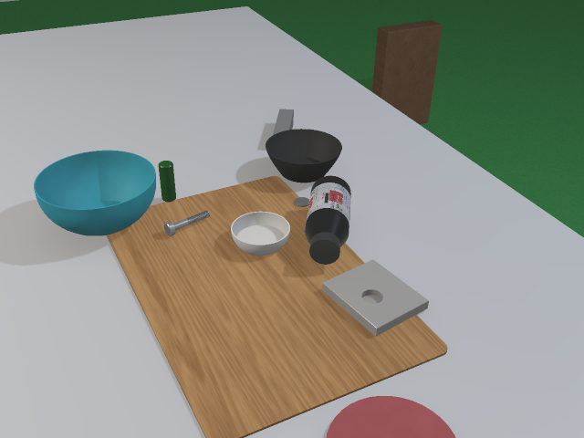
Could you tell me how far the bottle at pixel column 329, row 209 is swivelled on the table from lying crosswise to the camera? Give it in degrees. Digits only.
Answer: 84
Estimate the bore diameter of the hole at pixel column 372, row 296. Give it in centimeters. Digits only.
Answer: 2.0
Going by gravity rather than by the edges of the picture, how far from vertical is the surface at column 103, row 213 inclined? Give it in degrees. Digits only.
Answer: 4
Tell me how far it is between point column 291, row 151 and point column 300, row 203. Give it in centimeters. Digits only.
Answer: 10.8
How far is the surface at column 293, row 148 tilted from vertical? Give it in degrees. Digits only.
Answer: 30
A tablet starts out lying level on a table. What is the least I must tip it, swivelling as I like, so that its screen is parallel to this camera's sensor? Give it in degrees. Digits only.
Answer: 56
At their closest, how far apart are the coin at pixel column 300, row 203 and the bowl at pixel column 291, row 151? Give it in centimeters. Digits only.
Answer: 2.9
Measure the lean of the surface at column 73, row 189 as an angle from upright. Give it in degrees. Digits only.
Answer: 37
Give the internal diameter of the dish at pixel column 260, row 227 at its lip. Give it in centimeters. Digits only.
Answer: 5.9
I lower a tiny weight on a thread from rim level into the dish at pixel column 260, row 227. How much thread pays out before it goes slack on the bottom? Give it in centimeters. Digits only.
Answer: 1.4
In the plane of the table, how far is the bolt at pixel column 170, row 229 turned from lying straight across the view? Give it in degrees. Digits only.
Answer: 40
